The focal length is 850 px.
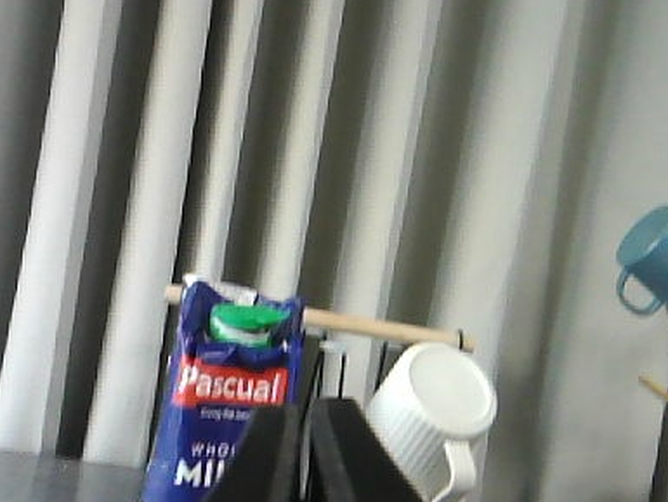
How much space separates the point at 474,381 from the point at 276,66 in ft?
1.258

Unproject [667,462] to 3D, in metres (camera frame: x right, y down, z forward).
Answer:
(0.330, 0.210, 0.855)

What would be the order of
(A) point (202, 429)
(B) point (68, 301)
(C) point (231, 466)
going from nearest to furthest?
(C) point (231, 466) < (A) point (202, 429) < (B) point (68, 301)

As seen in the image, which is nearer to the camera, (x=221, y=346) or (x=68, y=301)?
(x=221, y=346)

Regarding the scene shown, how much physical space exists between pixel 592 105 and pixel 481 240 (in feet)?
0.585

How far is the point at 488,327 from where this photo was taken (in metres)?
0.828

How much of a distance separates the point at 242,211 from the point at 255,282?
71 millimetres

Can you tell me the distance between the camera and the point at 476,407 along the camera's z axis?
59.3 centimetres

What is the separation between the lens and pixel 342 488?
0.296ft

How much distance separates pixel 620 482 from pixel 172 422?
62.8 centimetres

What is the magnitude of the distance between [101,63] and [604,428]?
594 millimetres

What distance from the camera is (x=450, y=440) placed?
57.6 centimetres

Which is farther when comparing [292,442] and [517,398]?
[517,398]

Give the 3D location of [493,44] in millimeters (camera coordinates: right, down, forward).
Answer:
(156, -202, 834)

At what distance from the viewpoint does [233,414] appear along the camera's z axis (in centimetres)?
36.9

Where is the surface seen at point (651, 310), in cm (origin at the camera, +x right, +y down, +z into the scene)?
(28.4, 5.3, 77.0)

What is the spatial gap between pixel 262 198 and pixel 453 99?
0.215 m

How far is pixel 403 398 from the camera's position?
1.937 ft

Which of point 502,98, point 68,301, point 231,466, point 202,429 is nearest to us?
point 231,466

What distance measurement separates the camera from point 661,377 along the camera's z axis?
0.852 m

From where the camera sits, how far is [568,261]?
85.8 cm

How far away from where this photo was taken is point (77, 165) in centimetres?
75.6

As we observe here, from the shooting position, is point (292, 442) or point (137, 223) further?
point (137, 223)
